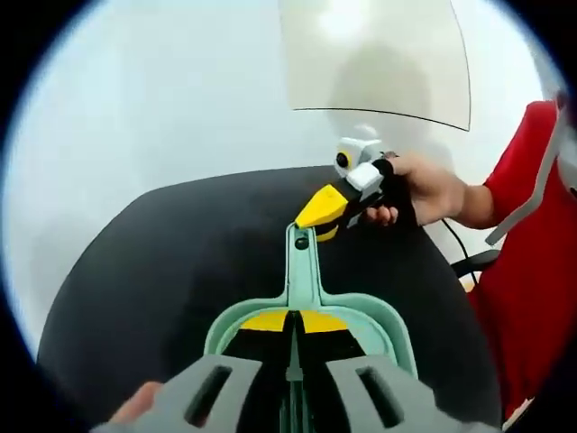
1. Identify the one closer to the camera: pixel (x=215, y=85) or pixel (x=316, y=300).
That would be pixel (x=316, y=300).
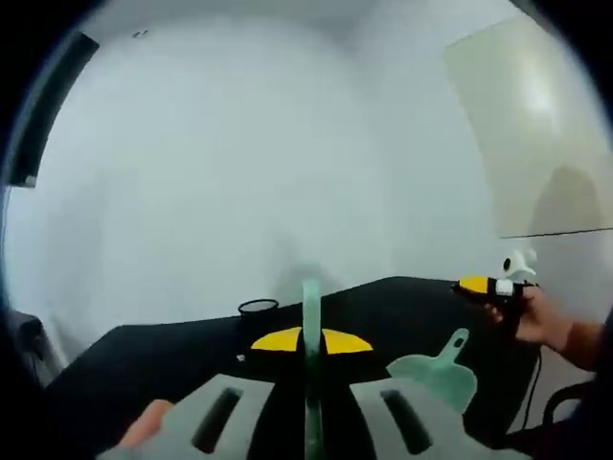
2. Identify the one closer to the camera: pixel (x=167, y=265) or pixel (x=406, y=106).
That would be pixel (x=167, y=265).
